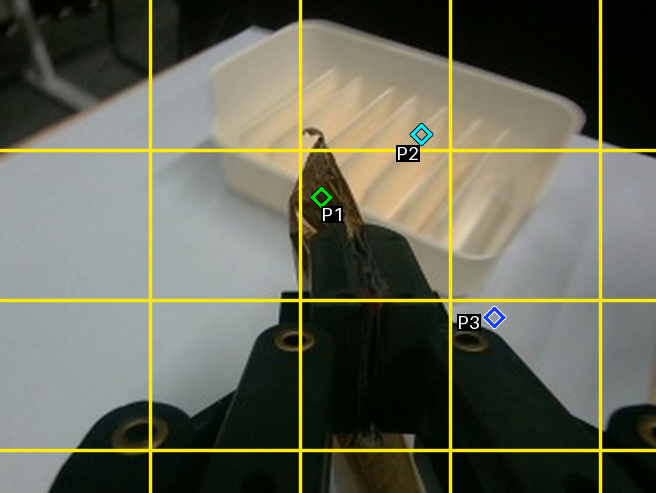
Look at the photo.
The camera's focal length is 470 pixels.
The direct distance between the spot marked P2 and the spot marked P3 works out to 5.4 in.
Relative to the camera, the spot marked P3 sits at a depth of 12.5 in.
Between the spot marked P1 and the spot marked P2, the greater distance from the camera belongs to the spot marked P2.
